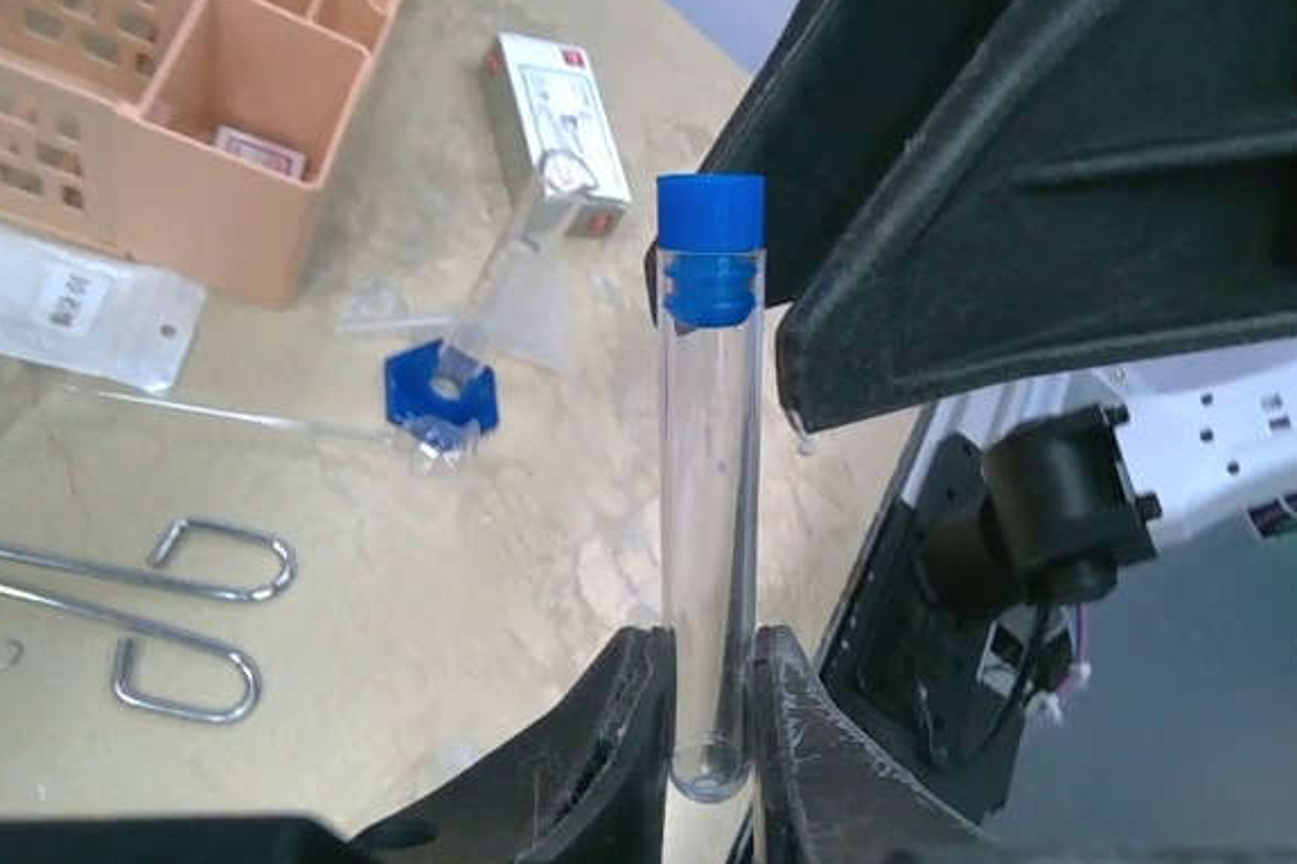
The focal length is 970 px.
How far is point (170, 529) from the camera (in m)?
0.374
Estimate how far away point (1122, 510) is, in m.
0.442
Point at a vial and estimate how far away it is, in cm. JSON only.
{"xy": [704, 206], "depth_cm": 10.8}
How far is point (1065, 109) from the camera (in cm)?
10.8
